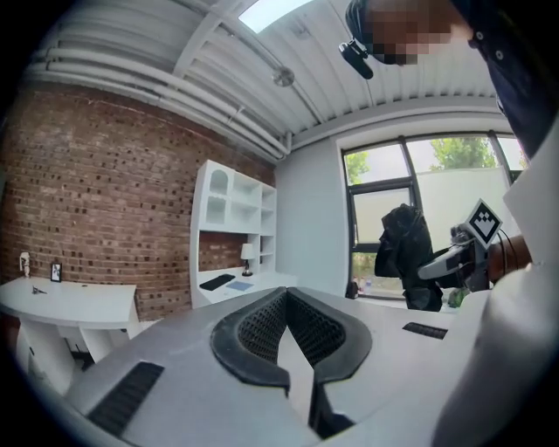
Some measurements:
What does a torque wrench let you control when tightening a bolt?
How much twisting force is applied

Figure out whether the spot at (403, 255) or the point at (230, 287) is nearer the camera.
the spot at (403, 255)

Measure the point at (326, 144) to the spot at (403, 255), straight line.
approximately 2.05 m

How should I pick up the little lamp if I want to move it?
Hold it by its base or stem

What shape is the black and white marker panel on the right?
It is a square turned on its corner, like a diamond.

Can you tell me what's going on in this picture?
A wide-angle gripper view shows a room with white desks, a shelf unit, a brick wall and large windows, with a dark fabric item hanging near another device on the right and a person leaning in from above.

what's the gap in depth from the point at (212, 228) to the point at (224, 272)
approximately 0.28 m

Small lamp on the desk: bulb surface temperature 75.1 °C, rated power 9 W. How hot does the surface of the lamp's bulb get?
75.1 °C

